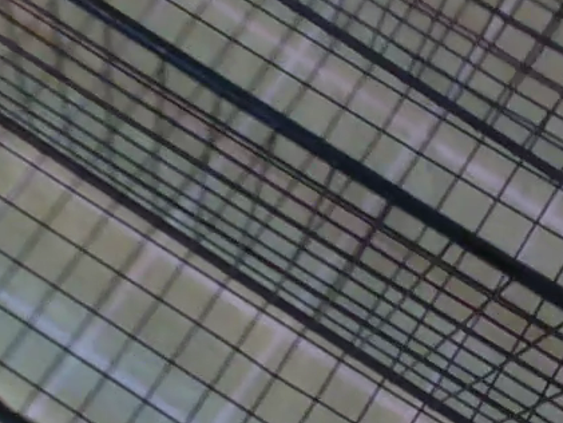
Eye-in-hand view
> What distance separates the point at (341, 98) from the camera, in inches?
15.7
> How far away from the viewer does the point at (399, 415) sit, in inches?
14.6
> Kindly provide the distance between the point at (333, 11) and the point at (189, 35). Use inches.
1.9
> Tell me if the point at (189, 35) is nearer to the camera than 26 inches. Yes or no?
Yes
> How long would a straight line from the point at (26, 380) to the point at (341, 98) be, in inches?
5.3
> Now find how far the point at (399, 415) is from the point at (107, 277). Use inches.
3.9
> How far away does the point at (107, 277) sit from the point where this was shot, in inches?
14.8
